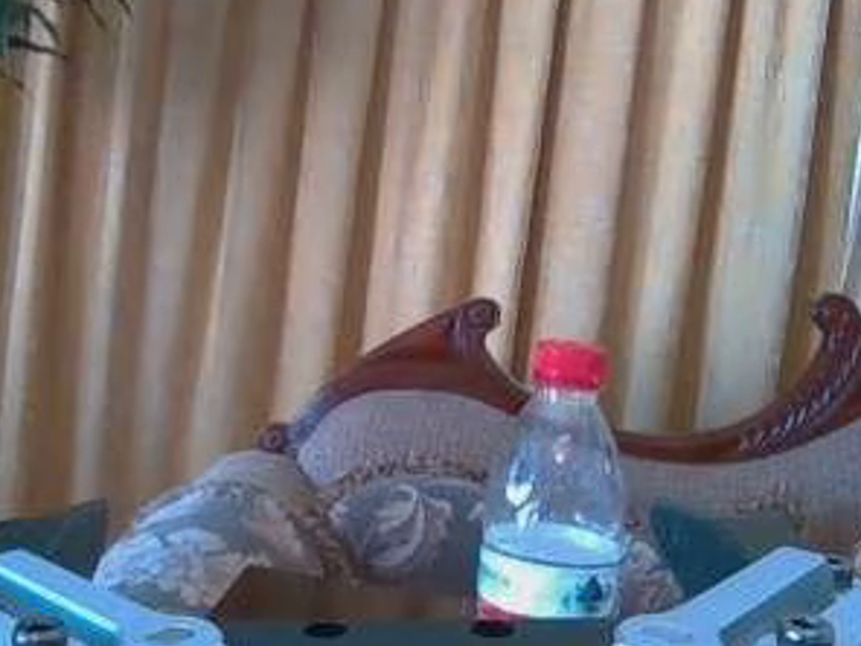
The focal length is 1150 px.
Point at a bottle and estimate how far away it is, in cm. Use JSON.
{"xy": [554, 499], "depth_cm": 49.7}
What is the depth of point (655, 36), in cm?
238.0
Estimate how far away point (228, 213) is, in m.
2.55
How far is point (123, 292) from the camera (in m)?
2.58
